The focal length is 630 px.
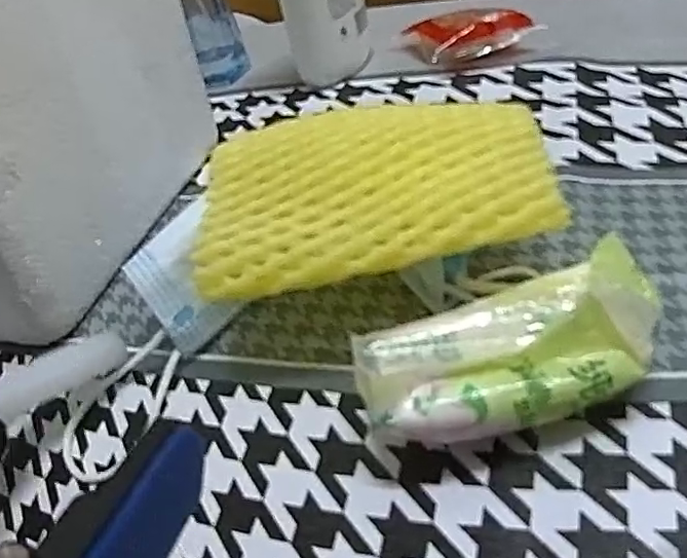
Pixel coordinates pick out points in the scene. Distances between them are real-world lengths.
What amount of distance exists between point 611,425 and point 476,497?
0.137 feet

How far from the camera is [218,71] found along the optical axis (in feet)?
1.448

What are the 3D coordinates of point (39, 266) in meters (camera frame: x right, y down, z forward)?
(-0.122, -0.003, 0.230)

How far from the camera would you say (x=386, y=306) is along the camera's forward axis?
0.217 meters

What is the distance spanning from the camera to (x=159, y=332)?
0.217m

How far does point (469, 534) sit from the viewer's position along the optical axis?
14.5 cm

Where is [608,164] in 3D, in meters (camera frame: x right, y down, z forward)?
(0.113, -0.049, 0.249)

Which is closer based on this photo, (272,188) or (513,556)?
(513,556)

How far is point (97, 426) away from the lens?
0.208 m

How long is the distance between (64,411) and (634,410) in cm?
19.5

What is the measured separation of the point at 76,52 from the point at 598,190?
22.8 centimetres

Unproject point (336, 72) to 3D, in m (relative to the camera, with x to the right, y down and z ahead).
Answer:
(-0.007, -0.129, 0.383)

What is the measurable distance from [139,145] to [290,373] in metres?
0.148

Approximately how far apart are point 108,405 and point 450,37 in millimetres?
282

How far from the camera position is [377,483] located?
164mm

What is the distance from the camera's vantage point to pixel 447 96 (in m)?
0.336

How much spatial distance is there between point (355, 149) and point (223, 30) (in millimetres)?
287

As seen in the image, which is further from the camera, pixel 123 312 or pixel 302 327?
pixel 123 312

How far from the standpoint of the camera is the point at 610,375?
0.144 m

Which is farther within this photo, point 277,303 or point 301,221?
point 277,303

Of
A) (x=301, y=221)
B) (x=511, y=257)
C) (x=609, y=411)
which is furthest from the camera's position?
(x=511, y=257)

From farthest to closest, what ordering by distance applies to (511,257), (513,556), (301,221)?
1. (511,257)
2. (301,221)
3. (513,556)

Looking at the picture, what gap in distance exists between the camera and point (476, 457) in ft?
0.531
